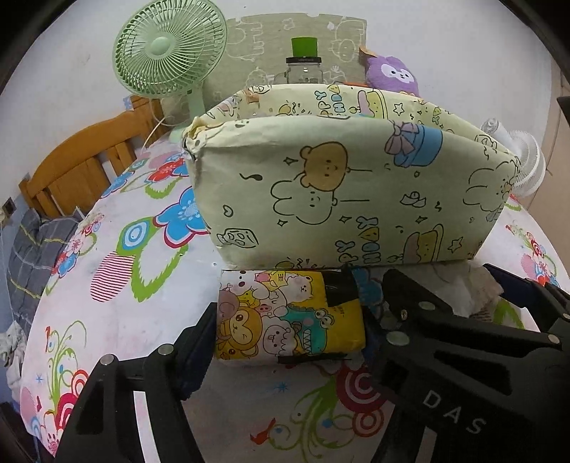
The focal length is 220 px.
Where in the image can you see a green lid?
(304, 47)

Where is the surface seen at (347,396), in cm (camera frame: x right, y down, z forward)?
(3.0, 7.5, 9.0)

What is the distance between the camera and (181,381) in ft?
0.20

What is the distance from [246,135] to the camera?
0.227 ft

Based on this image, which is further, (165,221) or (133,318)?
(165,221)

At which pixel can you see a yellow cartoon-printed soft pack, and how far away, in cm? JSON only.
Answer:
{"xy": [288, 317], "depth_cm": 9.7}

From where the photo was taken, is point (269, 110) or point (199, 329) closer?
point (199, 329)

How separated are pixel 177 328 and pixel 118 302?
65 millimetres

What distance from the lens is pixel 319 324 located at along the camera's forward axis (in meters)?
0.09

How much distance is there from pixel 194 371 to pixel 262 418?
0.05 metres

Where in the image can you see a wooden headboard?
[78, 167]

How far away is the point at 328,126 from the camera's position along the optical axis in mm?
68

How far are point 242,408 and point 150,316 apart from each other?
3.41 inches

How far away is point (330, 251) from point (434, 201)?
2.53 inches

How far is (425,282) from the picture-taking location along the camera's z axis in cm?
12.9

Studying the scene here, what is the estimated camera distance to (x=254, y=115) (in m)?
0.18

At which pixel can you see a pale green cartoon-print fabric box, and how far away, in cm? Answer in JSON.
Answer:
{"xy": [338, 185], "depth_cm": 8.9}

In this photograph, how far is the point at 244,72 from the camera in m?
0.41

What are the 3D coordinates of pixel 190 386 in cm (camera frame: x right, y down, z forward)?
(-3.6, 5.1, 6.3)

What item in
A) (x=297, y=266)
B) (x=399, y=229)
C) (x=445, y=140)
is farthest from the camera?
(x=297, y=266)

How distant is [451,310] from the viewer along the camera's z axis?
0.218ft

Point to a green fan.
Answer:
(167, 50)
